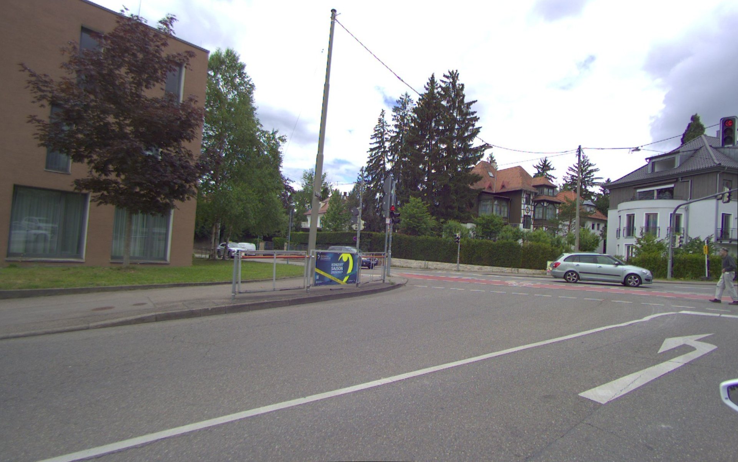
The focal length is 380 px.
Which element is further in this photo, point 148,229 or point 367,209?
point 367,209

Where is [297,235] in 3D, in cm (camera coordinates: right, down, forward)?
(-895, 15, 4575)

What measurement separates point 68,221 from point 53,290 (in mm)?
8467

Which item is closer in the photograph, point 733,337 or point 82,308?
point 733,337

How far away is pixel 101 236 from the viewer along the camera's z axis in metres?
15.5

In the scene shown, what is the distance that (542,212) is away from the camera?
5744cm

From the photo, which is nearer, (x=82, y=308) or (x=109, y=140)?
(x=82, y=308)

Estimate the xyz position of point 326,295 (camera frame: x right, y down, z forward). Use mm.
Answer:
(-1183, 1540, 9885)

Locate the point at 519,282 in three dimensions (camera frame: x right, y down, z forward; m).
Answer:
(6.04, 1.92, 15.52)

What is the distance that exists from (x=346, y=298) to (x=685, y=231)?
124ft

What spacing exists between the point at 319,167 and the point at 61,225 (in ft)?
34.2

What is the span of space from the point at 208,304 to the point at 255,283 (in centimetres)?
364

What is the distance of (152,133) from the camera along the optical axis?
11463 mm

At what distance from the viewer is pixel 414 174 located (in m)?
46.4

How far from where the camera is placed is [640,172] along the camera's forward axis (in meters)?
41.5

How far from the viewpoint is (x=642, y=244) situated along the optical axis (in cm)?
3494

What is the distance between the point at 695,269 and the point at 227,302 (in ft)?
116

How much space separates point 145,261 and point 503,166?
59241 mm

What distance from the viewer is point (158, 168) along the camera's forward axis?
1119 centimetres

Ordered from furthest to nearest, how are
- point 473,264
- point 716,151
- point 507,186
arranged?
1. point 507,186
2. point 716,151
3. point 473,264

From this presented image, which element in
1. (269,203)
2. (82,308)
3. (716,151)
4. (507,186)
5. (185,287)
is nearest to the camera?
(82,308)

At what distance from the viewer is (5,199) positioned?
13484mm

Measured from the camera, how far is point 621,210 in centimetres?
4085
